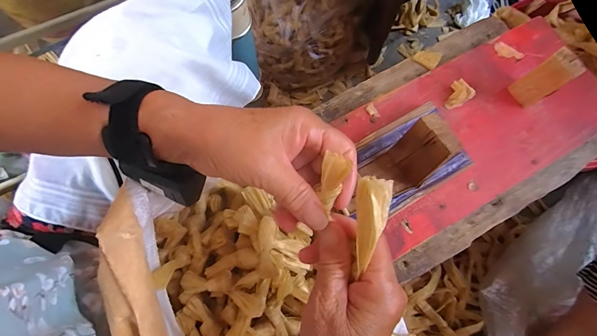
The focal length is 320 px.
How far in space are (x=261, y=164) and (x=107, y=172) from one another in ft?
0.849

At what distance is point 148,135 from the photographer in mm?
220

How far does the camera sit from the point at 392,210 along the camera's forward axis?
32.9 centimetres

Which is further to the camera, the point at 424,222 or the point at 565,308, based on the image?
the point at 565,308

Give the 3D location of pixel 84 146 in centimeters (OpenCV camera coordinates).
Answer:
(-16.3, -1.7, 24.8)

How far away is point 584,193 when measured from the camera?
72.7 centimetres

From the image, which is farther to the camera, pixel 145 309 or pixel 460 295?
pixel 460 295

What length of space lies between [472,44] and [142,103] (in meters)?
0.410

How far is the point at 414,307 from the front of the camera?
65.3 centimetres

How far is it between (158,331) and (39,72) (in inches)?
8.86

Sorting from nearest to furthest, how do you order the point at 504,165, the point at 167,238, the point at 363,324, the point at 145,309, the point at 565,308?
the point at 363,324 < the point at 145,309 < the point at 167,238 < the point at 504,165 < the point at 565,308

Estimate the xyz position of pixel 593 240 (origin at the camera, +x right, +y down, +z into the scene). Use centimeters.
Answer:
(61.8, 15.2, 65.3)

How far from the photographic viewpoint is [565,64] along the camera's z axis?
31.7 centimetres

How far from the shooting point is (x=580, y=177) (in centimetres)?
75.2

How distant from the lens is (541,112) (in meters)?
0.378

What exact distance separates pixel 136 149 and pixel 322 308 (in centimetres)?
16.7

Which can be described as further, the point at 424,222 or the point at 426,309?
the point at 426,309

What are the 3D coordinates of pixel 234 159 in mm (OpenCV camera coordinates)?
(-40, -5, 204)

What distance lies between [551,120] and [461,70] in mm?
120

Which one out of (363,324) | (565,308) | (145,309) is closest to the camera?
(363,324)

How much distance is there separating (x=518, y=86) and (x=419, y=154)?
17.8cm

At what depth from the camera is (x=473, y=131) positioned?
0.376 metres

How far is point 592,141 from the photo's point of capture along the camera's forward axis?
0.380 m
